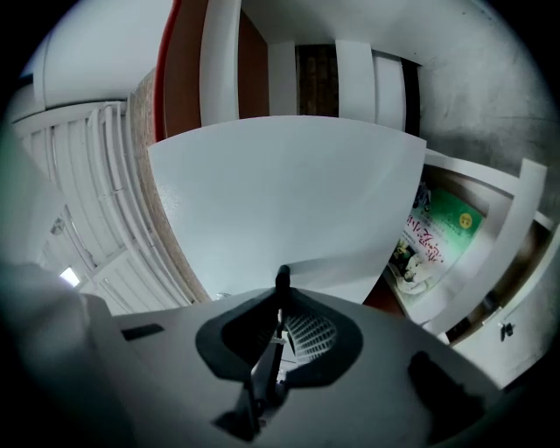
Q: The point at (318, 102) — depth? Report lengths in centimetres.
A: About 50.2 centimetres.
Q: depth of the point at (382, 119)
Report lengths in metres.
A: About 0.408 metres.
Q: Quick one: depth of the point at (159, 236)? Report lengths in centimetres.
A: About 142.2 centimetres.
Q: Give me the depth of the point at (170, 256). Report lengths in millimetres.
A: About 1600 millimetres.
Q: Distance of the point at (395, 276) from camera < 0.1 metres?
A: No.
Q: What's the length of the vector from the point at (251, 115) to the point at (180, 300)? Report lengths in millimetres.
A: About 2769 millimetres.
